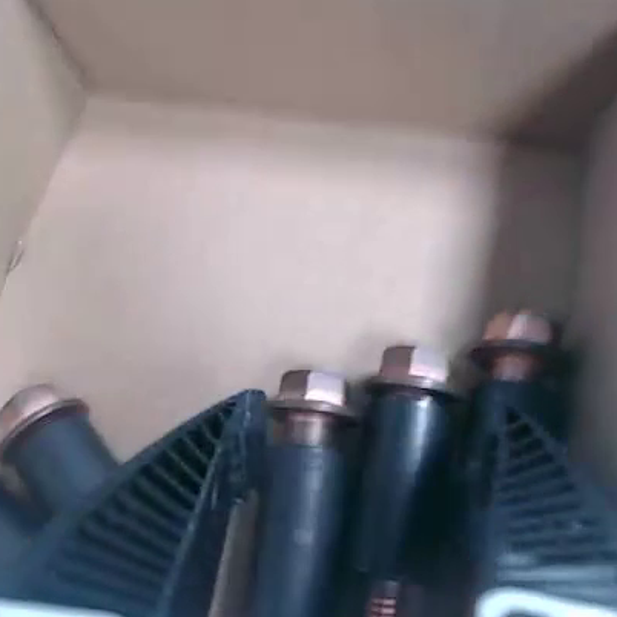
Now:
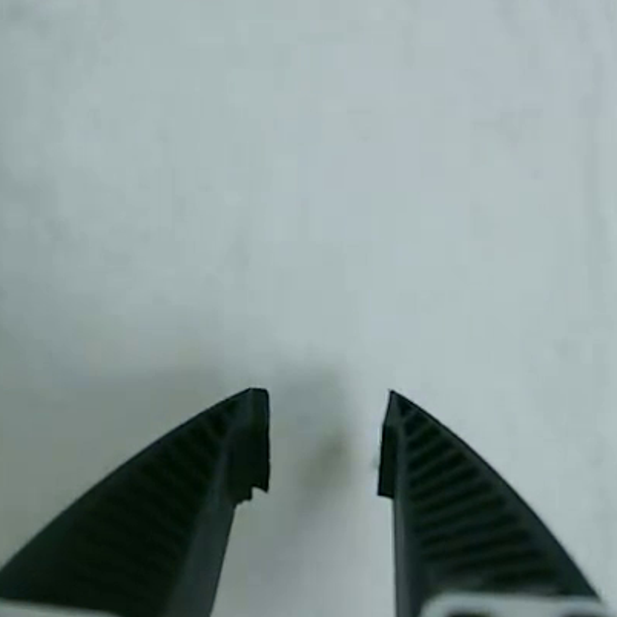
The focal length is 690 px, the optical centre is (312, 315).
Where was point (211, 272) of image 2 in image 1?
out of view
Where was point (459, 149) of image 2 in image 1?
out of view
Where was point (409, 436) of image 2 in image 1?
on the gripper
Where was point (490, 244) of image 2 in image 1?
out of view
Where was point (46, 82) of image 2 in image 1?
out of view
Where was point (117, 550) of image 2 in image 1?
on the gripper
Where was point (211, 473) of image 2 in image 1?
on the gripper
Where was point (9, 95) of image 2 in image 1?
out of view
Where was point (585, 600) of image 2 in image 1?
on the gripper
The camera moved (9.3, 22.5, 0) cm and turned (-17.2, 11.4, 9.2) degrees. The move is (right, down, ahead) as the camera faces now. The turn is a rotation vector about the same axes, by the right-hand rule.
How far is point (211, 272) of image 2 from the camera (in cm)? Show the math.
Same point in image 1: out of view, so can't triangulate
Depth by eye ≈ 14.2 cm
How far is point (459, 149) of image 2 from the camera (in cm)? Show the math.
Same point in image 1: out of view, so can't triangulate
Depth by eye ≈ 14.6 cm
